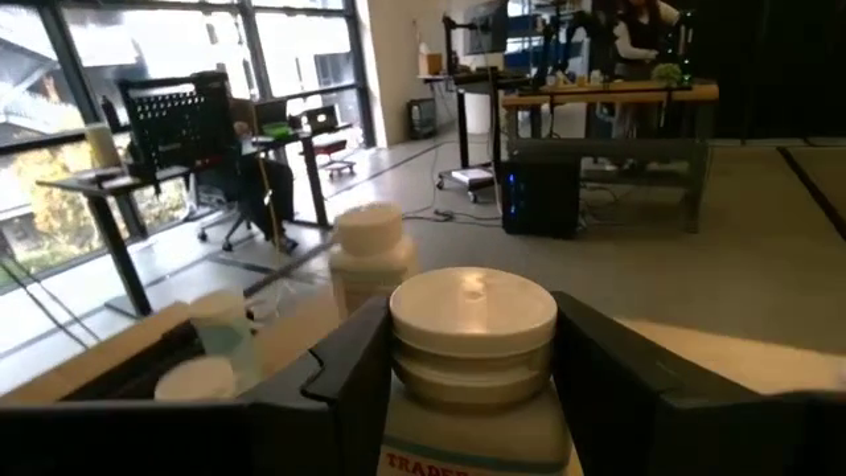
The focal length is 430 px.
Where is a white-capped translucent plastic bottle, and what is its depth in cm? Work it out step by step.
Location: (473, 423)
Opposite edges: (395, 372), (549, 372)
Size in the image = 549 - 395 = 154 px
Physical size: about 3.2 cm
Depth = focal length * physical size / size in the image = 430 * 3.2 / 154 = 8.9 cm
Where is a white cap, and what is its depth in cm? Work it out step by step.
Location: (201, 378)
Opposite edges: (159, 381), (236, 377)
Size in the image = sqrt((236 - 159)^2 + (381 - 377)^2) = 77 px
Physical size: about 2.8 cm
Depth = focal length * physical size / size in the image = 430 * 2.8 / 77 = 15.6 cm
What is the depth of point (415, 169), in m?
4.395
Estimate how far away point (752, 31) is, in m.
3.407
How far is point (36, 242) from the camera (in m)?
2.767
